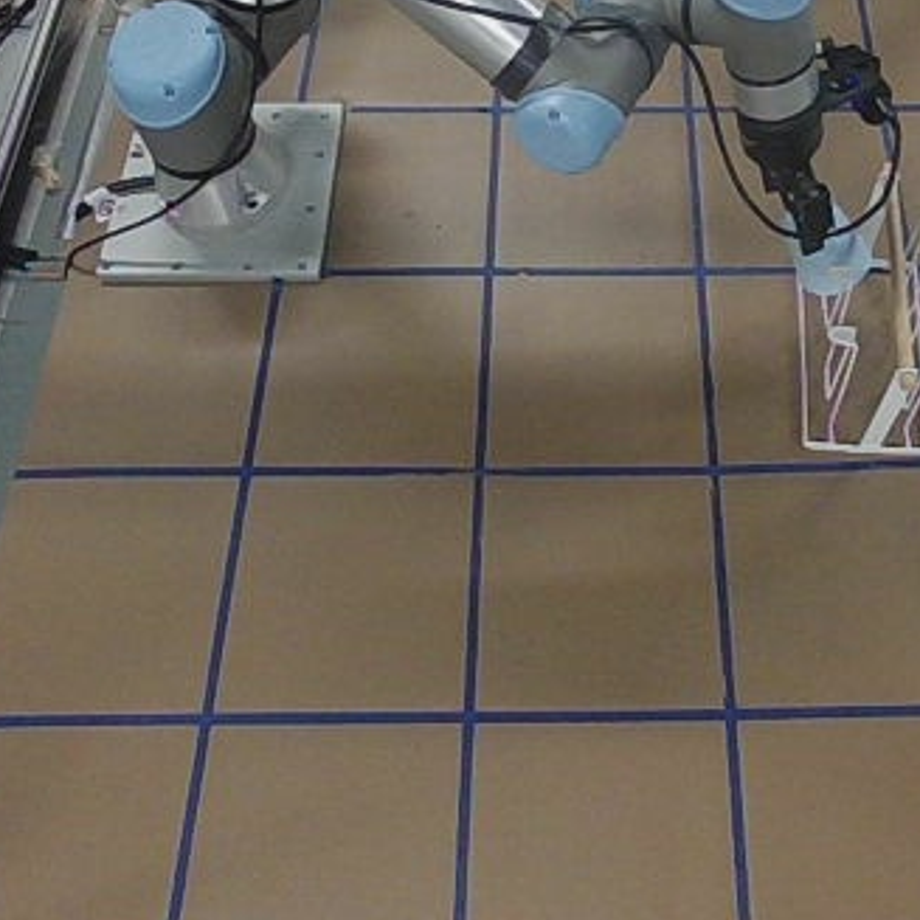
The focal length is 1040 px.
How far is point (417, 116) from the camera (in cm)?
129.6
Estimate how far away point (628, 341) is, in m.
1.13
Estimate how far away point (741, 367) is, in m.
1.12
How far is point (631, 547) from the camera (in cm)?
102.4
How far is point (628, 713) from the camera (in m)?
0.95
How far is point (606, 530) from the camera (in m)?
1.03
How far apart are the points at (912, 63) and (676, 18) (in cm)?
62.0
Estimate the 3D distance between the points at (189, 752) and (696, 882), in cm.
46.1
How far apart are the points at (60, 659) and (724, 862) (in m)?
0.63
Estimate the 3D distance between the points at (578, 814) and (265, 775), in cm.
27.9
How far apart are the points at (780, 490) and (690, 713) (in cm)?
23.6
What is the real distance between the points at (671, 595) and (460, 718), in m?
0.23
